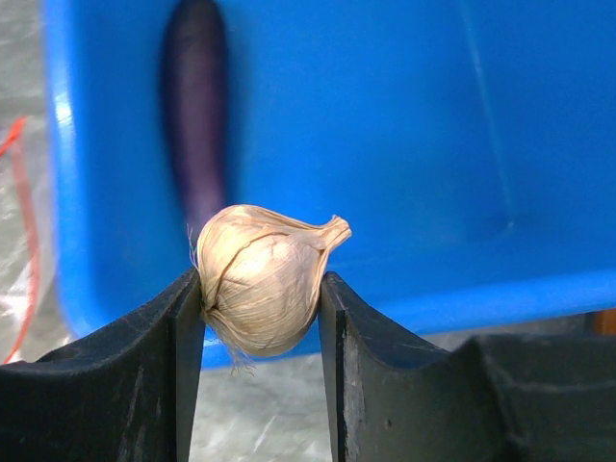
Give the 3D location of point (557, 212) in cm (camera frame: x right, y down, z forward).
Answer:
(16.0, -1.2, 27.8)

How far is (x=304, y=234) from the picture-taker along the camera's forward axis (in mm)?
135

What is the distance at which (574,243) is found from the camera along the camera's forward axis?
262mm

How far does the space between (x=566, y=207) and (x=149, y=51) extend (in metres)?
0.293

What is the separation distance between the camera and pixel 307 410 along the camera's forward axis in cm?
29.7

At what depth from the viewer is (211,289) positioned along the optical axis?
5.00 inches

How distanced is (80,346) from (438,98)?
31.8 cm

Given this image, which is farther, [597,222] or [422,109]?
[422,109]

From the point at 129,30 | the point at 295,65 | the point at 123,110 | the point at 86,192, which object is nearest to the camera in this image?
the point at 86,192

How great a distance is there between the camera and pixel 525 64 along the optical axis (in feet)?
0.952

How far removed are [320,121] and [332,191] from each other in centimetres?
5.5

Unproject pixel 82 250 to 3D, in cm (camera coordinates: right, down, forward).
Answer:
(-10.3, 0.9, 18.3)

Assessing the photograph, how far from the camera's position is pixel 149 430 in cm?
8.1

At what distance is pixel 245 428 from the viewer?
0.961 feet

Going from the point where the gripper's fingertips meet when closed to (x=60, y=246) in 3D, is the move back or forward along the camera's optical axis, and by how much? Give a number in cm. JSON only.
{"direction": "forward", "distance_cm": 3.3}

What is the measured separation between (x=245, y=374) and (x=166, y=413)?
0.214 m

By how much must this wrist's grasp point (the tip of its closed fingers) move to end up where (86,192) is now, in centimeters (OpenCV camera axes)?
(-8.8, -3.6, 3.9)

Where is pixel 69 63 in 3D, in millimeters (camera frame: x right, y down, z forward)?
(-114, -81, 191)

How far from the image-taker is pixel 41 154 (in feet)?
1.010

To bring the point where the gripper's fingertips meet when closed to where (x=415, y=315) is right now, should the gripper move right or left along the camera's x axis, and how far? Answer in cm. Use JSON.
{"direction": "right", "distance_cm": 6.3}

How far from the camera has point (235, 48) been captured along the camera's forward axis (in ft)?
1.069

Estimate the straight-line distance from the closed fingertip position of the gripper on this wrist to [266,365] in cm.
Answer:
17.1

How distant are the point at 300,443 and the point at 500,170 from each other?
24.9 cm

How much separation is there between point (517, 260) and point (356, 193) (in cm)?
11.6

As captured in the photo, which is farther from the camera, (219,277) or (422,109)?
(422,109)

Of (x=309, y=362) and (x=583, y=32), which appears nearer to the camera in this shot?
(x=583, y=32)

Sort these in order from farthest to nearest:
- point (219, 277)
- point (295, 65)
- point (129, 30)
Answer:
1. point (295, 65)
2. point (129, 30)
3. point (219, 277)
